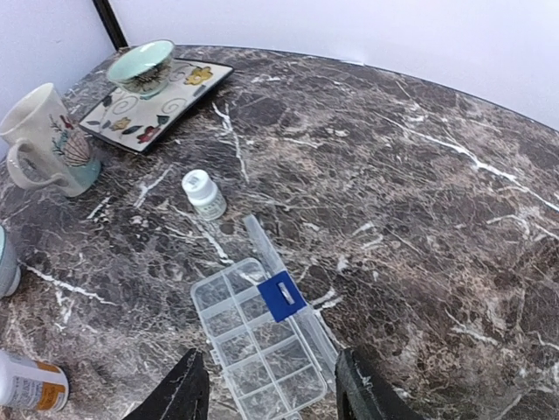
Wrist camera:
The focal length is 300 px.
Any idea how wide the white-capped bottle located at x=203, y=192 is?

The real-world width of the white-capped bottle located at x=203, y=192 is close to 2.8 cm.

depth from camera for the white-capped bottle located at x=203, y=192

In camera coordinates, the white-capped bottle located at x=203, y=192 has a depth of 26.2 cm.

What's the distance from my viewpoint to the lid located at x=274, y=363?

Judging by eye, the lid located at x=274, y=363 is 21.4 cm from the camera.

